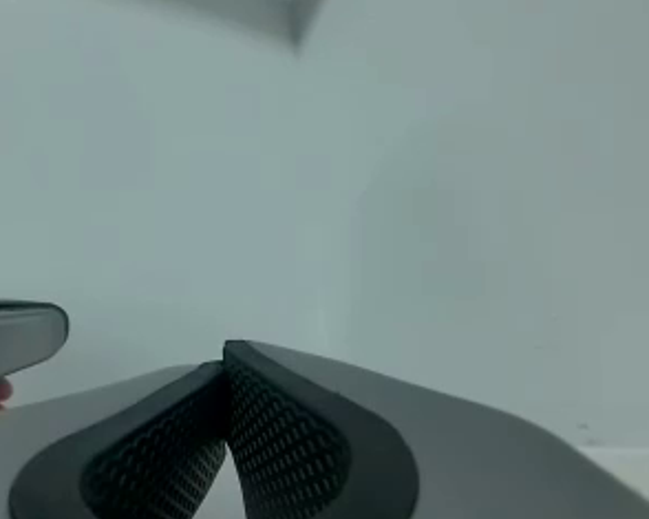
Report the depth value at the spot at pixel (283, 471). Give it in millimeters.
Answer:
The spot at pixel (283, 471) sits about 89mm away.
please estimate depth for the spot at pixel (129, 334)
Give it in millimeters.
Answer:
It's roughly 403mm from the lens.
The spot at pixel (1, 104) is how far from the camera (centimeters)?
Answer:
Depth: 26.8cm.
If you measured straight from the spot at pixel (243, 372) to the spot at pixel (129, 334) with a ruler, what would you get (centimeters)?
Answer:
My estimate is 38.9cm.
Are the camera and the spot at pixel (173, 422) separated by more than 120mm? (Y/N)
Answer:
N
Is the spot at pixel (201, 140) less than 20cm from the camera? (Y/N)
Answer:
N
